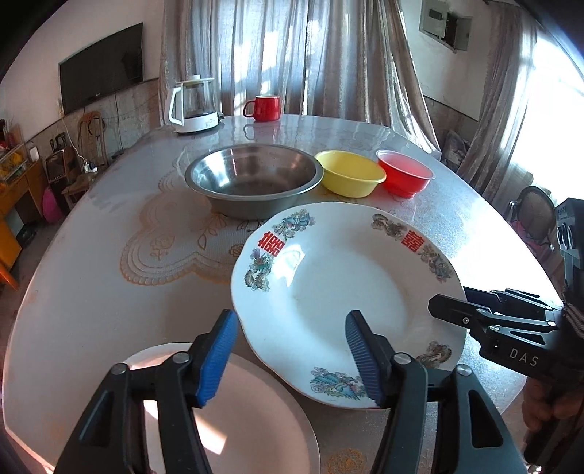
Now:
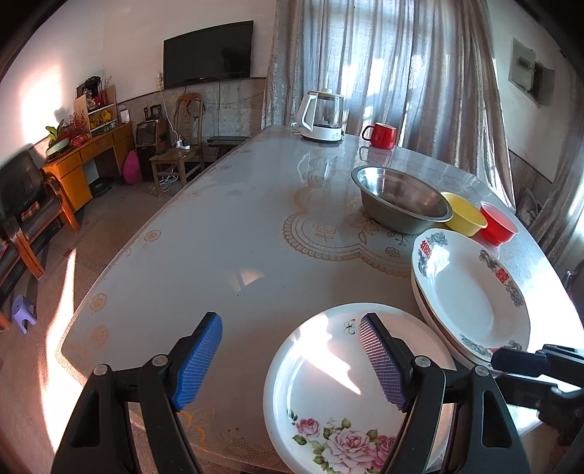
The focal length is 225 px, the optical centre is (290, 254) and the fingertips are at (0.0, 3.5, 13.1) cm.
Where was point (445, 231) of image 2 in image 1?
[312, 206]
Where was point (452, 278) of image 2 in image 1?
[328, 267]
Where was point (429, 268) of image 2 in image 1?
[278, 269]
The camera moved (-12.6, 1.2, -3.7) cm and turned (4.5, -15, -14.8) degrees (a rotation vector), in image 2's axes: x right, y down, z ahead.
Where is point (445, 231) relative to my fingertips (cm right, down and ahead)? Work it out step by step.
In image 1: (312, 206)
Lens distortion: too large to triangulate
Depth by eye ≈ 25.2 cm
Right of the camera ≈ 21.1 cm
Down from the camera ≈ -3.1 cm
From the fingertips = (right, down, depth) − fingertips = (21.1, -3.1, 25.2) − (0.0, 3.5, 13.1) = (21.1, -6.6, 12.1) cm
Between the fingers? no
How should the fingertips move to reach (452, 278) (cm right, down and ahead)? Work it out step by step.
In image 1: (328, 267)
Lens distortion: too large to triangulate
Depth by eye ≈ 22.8 cm
Right of the camera ≈ 20.4 cm
Down from the camera ≈ 3.0 cm
From the fingertips = (right, down, depth) − fingertips = (20.4, 3.0, 22.8) − (0.0, 3.5, 13.1) = (20.4, -0.5, 9.7) cm
Between the fingers? no
